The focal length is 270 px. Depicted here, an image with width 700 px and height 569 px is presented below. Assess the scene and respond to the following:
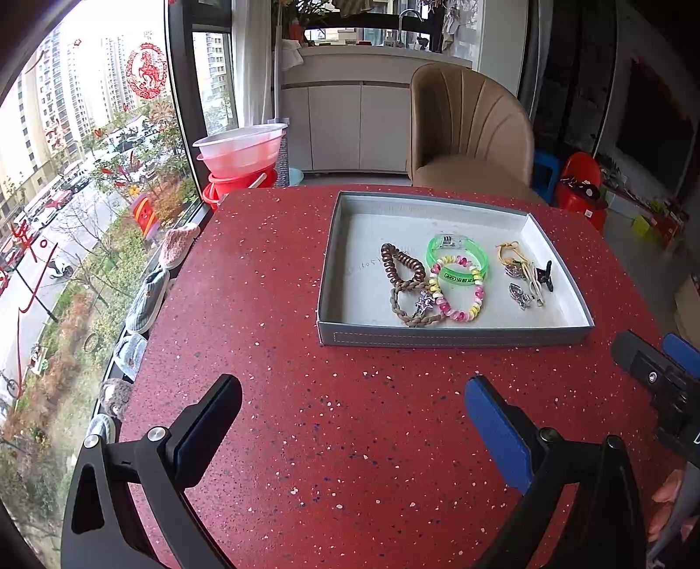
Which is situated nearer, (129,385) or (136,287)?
(129,385)

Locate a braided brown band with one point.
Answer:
(396,307)

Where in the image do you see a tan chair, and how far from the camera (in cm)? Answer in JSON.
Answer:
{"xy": [468, 131], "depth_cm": 85.7}

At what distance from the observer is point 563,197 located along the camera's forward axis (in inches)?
48.04

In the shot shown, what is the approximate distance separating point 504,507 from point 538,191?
1.902m

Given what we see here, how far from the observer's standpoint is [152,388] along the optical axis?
193 millimetres

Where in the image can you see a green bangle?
(481,256)

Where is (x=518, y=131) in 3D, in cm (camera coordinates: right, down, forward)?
(62.3, -63.1, 73.1)

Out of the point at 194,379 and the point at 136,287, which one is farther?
the point at 136,287

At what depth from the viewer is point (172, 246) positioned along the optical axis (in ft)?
2.698

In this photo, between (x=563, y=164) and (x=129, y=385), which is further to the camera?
(x=563, y=164)

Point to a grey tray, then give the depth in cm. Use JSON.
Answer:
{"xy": [455, 337], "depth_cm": 21.3}

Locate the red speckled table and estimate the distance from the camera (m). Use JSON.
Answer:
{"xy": [350, 438], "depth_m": 0.183}

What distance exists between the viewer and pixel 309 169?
1.532 meters

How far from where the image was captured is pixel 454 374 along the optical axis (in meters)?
0.216

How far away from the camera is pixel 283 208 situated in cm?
38.0

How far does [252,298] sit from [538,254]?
37.6cm

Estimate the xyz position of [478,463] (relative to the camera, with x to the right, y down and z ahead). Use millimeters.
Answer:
(98, 127, 165)

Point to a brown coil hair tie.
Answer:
[394,263]

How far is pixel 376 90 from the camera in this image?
1134mm

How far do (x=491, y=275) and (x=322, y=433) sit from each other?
249mm

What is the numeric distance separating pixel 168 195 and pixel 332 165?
99.6 cm

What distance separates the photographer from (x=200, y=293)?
10.63 inches
